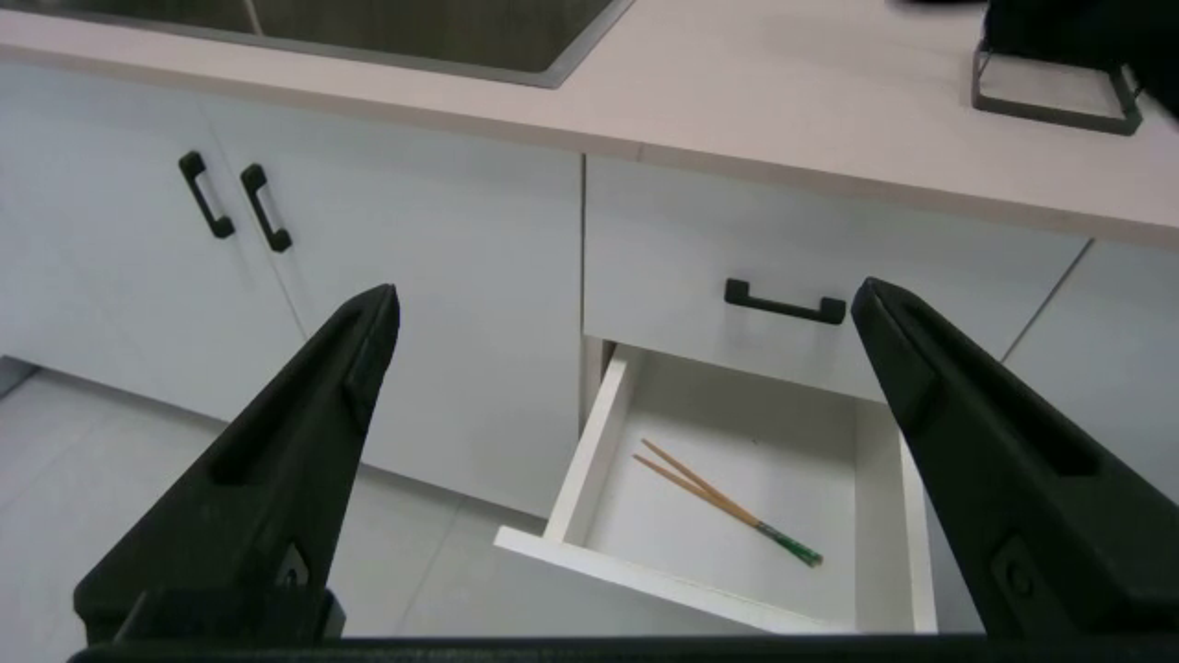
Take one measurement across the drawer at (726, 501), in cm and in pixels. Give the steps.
Actual size ≈ 32.4 cm
Edge pixels: (571, 466), (927, 548)
Apparent size = √((927 - 571)² + (548 - 466)²) = 365 px
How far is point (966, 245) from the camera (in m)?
0.456
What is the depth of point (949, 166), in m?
0.442
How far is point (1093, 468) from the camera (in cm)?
8.2
